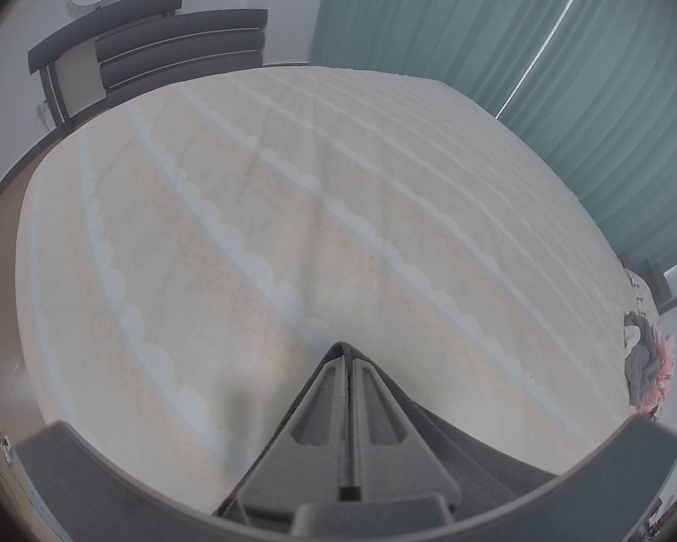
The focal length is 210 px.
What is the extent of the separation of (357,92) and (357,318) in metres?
0.404

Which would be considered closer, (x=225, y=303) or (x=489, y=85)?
(x=225, y=303)

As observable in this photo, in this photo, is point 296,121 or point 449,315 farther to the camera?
point 296,121

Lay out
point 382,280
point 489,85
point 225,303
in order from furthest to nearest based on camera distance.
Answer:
point 489,85 → point 382,280 → point 225,303

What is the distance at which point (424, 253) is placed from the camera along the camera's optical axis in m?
0.159

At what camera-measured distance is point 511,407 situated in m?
0.115

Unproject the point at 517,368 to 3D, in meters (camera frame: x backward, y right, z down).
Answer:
(-0.131, 0.150, 0.085)

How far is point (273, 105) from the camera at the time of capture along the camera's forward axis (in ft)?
0.710

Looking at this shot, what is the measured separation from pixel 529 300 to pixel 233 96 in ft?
1.445

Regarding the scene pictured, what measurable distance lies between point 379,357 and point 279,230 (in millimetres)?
102

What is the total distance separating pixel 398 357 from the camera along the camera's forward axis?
118 millimetres

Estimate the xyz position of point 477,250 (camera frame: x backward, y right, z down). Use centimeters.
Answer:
(-17.8, 13.5, -1.9)

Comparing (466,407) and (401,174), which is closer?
(466,407)

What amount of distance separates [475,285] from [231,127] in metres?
0.286

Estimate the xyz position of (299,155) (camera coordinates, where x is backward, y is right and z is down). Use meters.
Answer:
(-0.177, -0.038, -0.107)

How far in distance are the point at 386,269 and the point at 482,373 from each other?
0.107 m

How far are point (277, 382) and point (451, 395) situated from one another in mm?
107

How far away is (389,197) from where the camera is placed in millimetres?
178

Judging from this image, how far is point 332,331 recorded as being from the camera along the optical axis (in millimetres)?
117

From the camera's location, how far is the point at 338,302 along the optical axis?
12.5cm

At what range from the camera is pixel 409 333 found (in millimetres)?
126

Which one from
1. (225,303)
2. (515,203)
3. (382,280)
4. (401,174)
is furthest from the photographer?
(515,203)

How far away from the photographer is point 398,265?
0.482 feet
